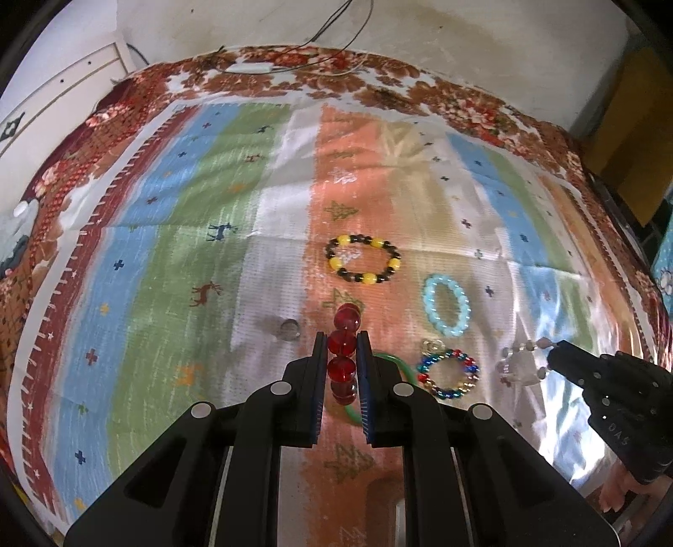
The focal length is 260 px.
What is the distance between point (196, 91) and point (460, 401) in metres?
0.851

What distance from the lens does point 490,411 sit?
62 millimetres

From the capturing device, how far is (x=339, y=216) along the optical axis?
0.319 meters

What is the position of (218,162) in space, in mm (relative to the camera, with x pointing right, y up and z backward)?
(-191, 179, -340)

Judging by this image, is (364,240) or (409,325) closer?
(409,325)

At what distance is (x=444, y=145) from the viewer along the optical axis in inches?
19.32

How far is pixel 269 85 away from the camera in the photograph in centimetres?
53.5

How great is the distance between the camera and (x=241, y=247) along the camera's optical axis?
0.268 m

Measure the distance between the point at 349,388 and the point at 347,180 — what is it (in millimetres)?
309

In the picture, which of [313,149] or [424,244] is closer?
[424,244]

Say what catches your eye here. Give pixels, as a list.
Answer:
- red bead bracelet (344, 341)
- multicoloured bead bracelet (449, 375)

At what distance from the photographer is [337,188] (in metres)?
0.346

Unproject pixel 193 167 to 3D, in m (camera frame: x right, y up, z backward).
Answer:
(-0.230, 0.172, -0.328)

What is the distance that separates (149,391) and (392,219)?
0.342 metres

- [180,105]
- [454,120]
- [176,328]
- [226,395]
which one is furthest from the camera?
[454,120]

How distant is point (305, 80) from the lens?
1.837 feet

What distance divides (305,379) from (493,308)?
0.285 meters

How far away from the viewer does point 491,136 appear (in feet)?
2.008
